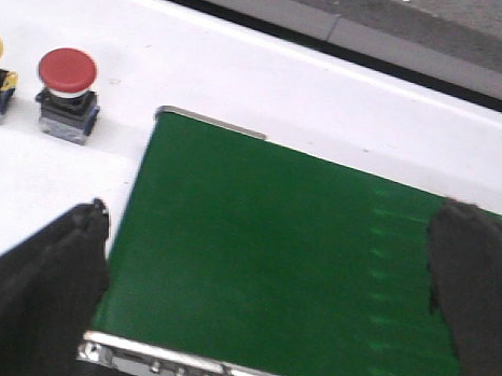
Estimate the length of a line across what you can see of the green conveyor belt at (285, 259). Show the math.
Real span ≈ 20.4 cm
Endpoints: (124, 218), (428, 296)
Span in pixels = √((428 - 124)² + (296 - 218)²) = 314 px
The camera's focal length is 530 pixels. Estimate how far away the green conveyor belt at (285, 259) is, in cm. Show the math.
Distance from the camera = focal length × real span / span in pixels = 530 × 20.4 / 314 = 34.4 cm
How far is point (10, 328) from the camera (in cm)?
7.4
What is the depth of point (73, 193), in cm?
39.0
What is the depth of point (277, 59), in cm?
52.7
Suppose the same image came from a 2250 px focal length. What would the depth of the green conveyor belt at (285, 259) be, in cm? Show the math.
Distance from the camera = focal length × real span / span in pixels = 2250 × 20.4 / 314 = 146.2 cm
